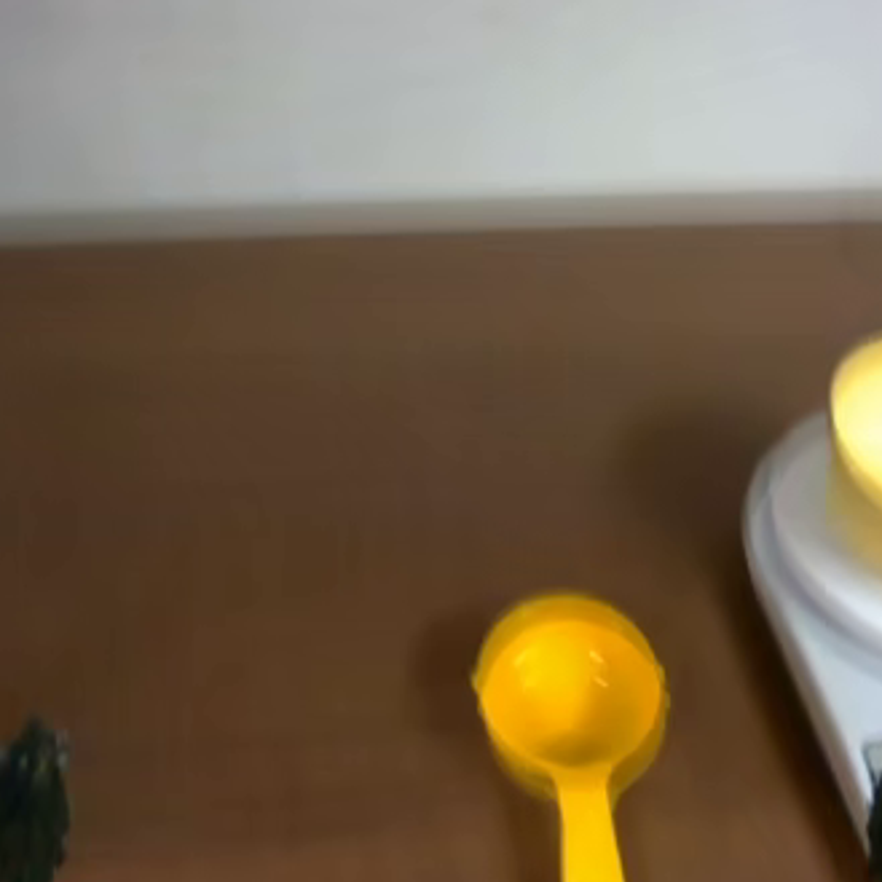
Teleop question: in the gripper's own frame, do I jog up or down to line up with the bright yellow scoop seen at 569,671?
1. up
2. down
2. down
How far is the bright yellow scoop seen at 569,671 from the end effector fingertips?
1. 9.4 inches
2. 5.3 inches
1. 9.4 inches
